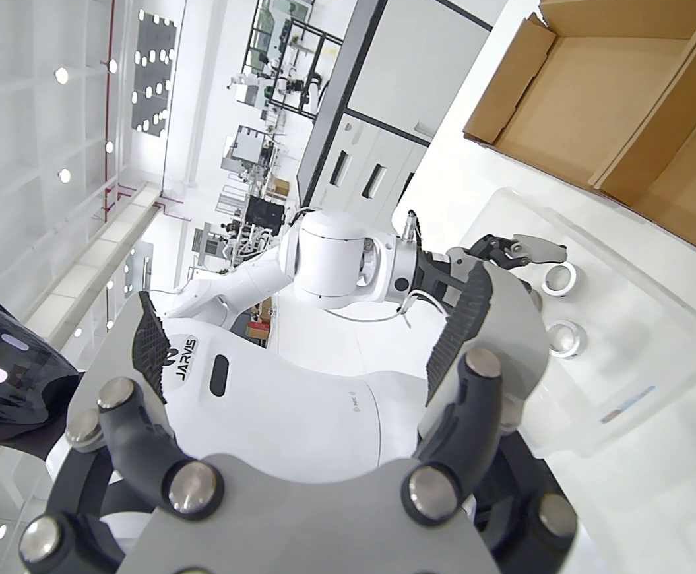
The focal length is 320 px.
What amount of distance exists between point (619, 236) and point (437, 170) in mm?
490

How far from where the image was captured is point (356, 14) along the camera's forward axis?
97.5cm

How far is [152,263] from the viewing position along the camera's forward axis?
5.598 metres

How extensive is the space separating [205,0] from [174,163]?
2476 millimetres

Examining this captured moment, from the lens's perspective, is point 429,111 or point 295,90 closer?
point 429,111

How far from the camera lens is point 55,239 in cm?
420.9

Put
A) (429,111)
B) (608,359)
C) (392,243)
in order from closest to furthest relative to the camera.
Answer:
1. (392,243)
2. (608,359)
3. (429,111)

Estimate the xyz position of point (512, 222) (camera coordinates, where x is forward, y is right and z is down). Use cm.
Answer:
(55.5, 27.6, -10.9)

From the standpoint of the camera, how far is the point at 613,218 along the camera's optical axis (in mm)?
409

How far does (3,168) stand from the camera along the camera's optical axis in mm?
3124

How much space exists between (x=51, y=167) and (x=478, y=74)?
5515 mm

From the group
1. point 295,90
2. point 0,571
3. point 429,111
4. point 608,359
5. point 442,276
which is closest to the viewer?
point 442,276

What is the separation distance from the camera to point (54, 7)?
304.0cm

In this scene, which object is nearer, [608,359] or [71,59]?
[608,359]

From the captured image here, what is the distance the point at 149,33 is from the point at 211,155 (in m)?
1.926

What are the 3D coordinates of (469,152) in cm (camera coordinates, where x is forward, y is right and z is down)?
(70.2, 26.0, -29.4)

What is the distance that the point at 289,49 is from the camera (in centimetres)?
391.6

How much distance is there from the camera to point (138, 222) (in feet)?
16.682

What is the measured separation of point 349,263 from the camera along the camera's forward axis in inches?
13.46

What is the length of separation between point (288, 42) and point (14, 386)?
4753 millimetres

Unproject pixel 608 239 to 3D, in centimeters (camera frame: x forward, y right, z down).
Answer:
(41.0, 32.6, -5.9)

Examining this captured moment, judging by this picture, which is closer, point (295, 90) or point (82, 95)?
point (295, 90)

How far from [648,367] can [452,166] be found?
556 millimetres
